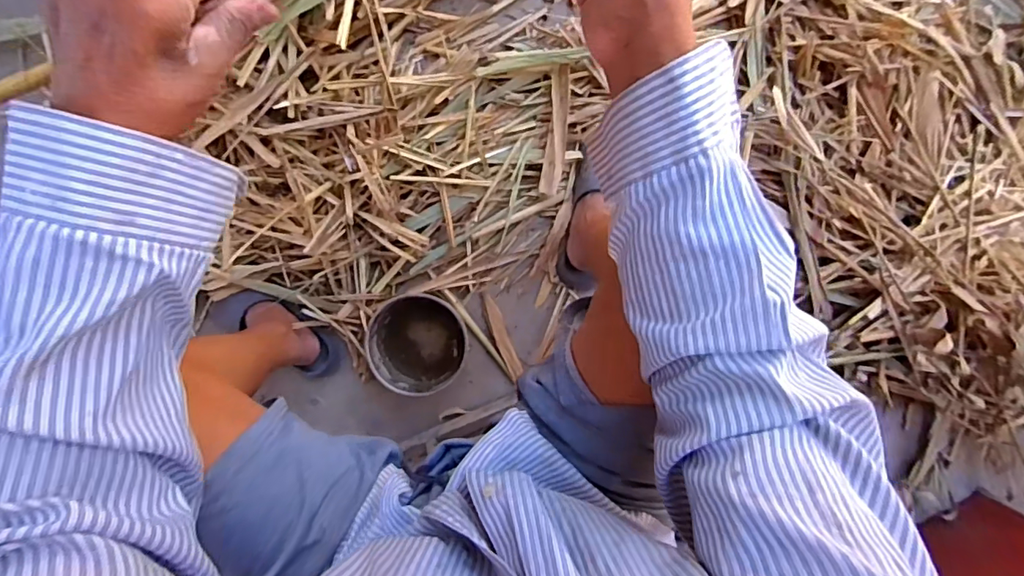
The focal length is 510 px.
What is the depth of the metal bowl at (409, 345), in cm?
83.0
